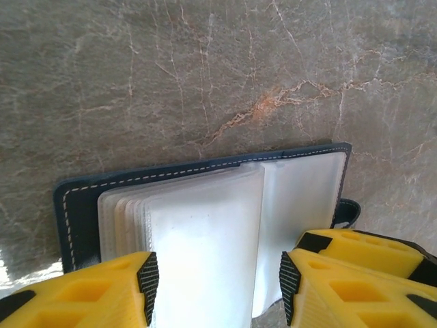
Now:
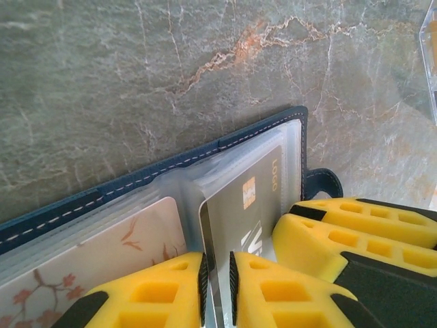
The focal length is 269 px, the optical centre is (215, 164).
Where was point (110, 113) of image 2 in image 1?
[154, 159]
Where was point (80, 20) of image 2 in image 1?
[141, 100]
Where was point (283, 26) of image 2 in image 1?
[296, 88]
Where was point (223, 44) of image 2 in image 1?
[243, 107]
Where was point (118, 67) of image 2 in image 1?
[163, 129]
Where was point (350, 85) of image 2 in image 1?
[363, 131]
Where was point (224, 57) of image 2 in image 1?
[243, 116]
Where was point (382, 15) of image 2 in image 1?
[399, 69]
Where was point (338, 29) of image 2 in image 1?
[350, 85]
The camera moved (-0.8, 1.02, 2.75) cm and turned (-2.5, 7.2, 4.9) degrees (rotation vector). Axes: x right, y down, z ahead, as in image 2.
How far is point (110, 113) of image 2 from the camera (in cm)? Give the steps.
In image 1: (154, 159)
Lens distortion: small
With the camera's turn undone = (154, 159) rotated by (2.5, -7.2, -4.9) degrees = (116, 154)
Disparity in y = 154 - 113 = 41 px
Pixels from centre = 154 - 164 = -10 px
Depth = (focal length · move down - pixels from centre · move ahead) / disparity = (269 · 1.02 - (-10) · 2.75) / 41 = (274.38 - (-27.5)) / 41 = 301.88 / 41 = 7.4 cm
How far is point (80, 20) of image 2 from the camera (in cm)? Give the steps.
In image 1: (141, 100)
Lens distortion: small
With the camera's turn undone = (141, 100) rotated by (2.5, -7.2, -4.9) degrees = (96, 93)
Disparity in y = 93 - 20 = 73 px
Pixels from centre = 93 - 164 = -71 px
Depth = (focal length · move down - pixels from centre · move ahead) / disparity = (269 · 1.02 - (-71) · 2.75) / 73 = (274.38 - (-195.25)) / 73 = 469.63 / 73 = 6.4 cm
